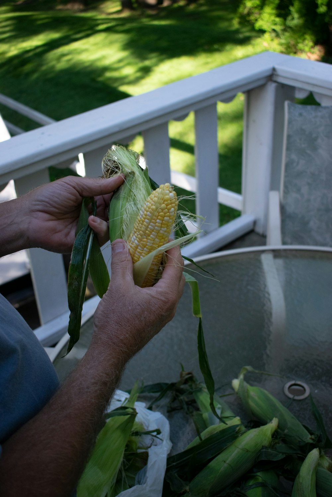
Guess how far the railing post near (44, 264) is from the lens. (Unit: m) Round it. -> 2.5 m
